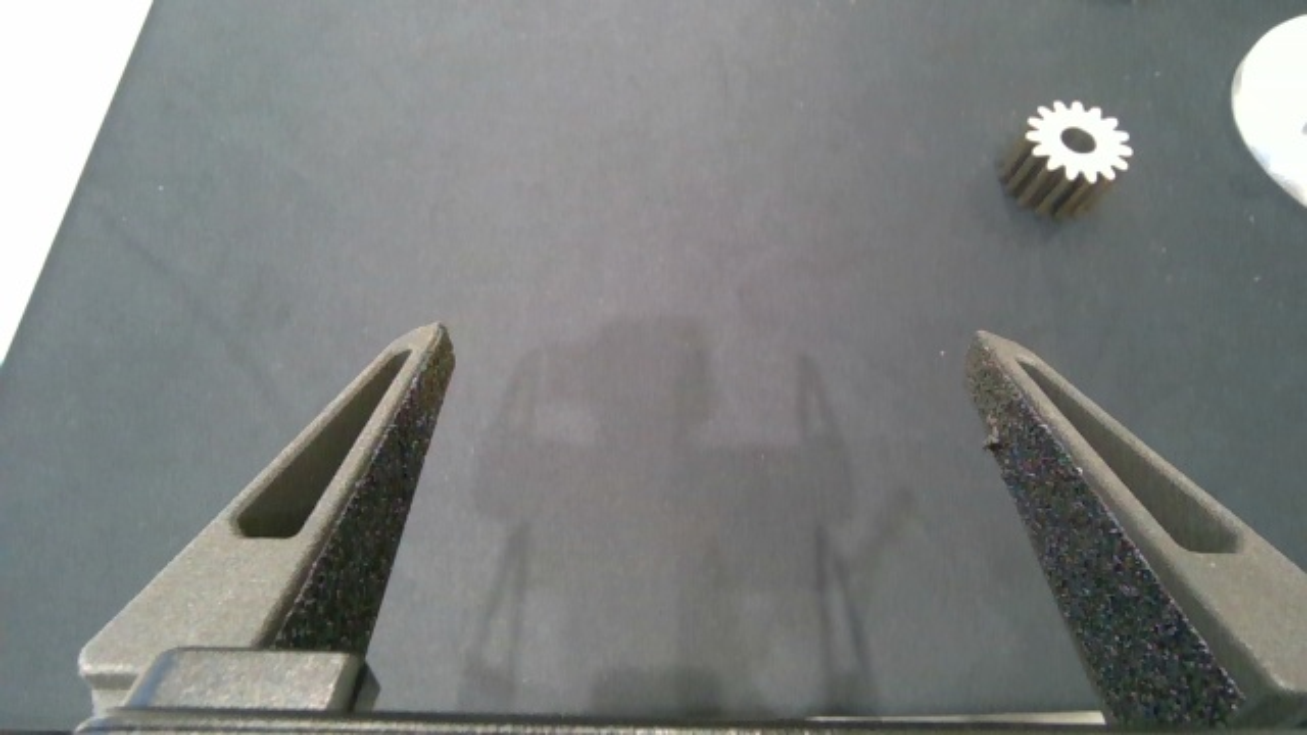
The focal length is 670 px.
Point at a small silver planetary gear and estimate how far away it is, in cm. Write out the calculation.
Position in the image: (1069, 156)
Edges: (1029, 126), (1103, 193)
Size in pixels = sqrt((1103 - 1029)^2 + (193 - 126)^2) = 100 px
Real size: about 4.1 cm
Distance from the camera = focal length * real size / size in pixels = 670 * 4.1 / 100 = 27.5 cm
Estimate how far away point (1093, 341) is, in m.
0.257
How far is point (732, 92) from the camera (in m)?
0.305
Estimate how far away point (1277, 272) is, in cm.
26.9
